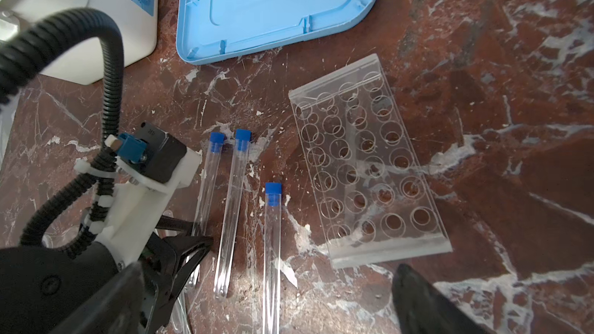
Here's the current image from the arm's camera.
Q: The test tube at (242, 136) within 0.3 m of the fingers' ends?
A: yes
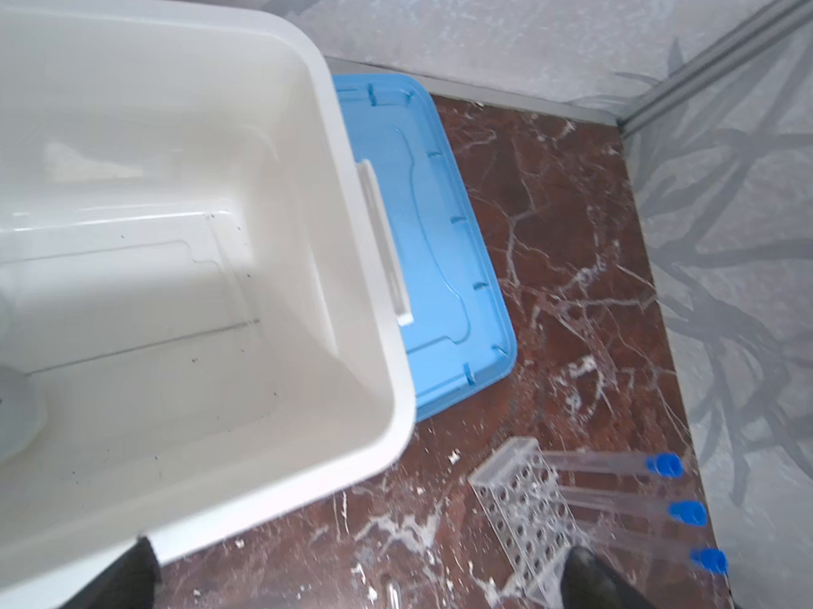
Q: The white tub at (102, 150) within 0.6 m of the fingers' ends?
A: yes
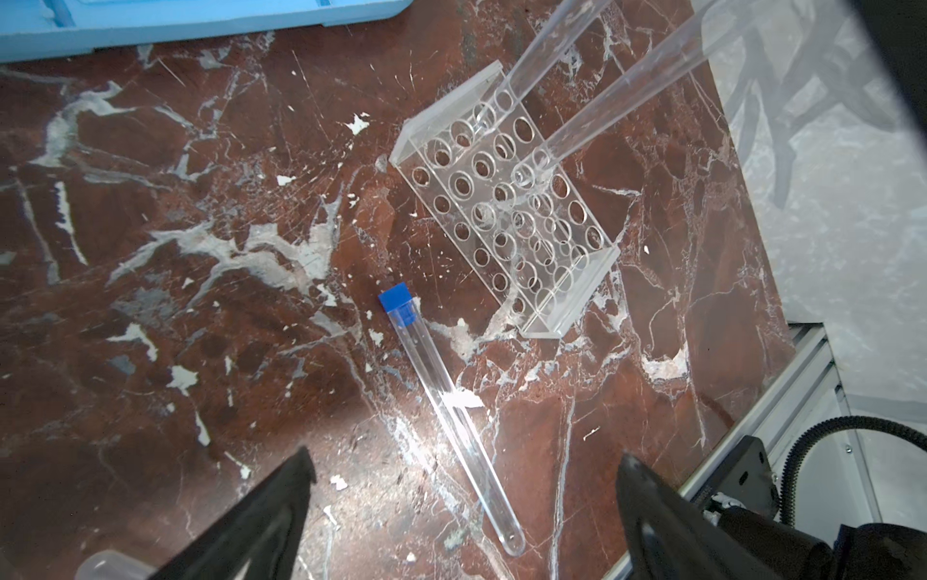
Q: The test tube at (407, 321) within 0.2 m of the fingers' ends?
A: yes
